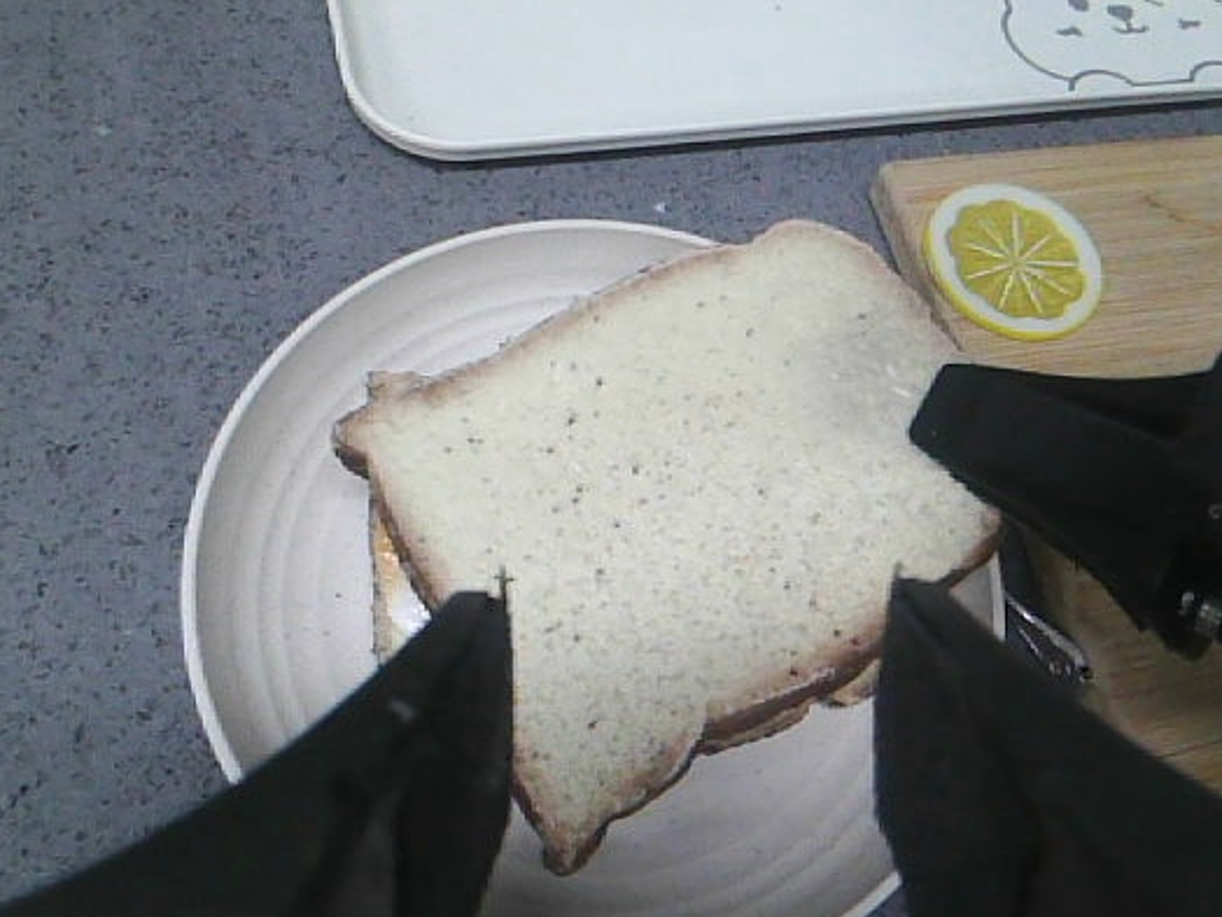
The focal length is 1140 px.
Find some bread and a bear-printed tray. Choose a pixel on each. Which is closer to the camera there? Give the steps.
Bread: at (693, 479), depth: about 25.3 cm
Bear-printed tray: at (511, 17), depth: about 39.3 cm
Comparison: 25.3 < 39.3
Answer: bread
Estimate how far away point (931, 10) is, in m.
0.437
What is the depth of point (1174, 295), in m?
0.371
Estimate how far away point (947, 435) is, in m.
0.261
